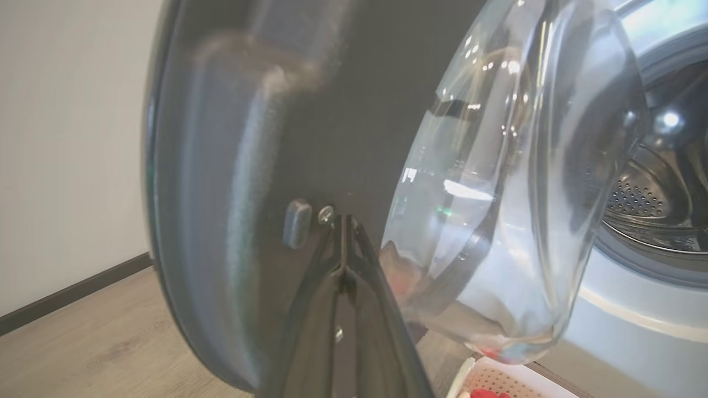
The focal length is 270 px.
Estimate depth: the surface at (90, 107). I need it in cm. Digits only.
58.2

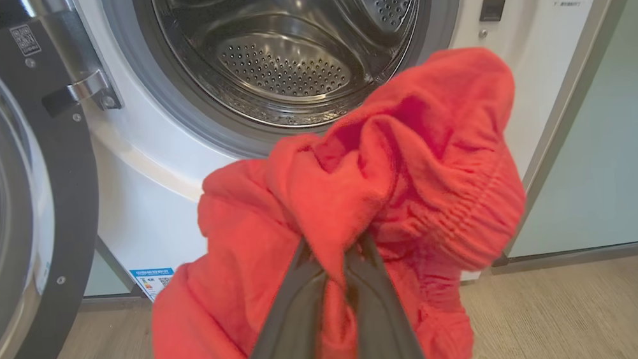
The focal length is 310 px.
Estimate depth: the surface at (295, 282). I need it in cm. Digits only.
7.6

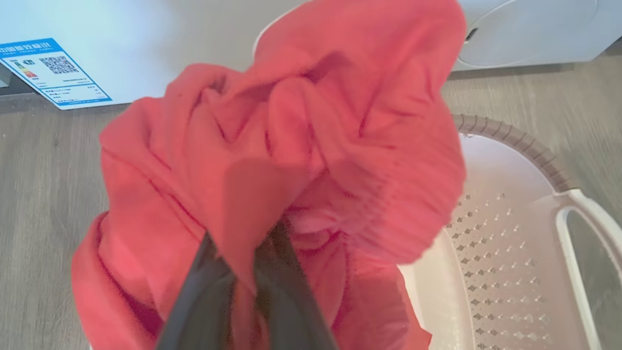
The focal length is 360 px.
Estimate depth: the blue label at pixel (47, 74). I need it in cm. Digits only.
32.7

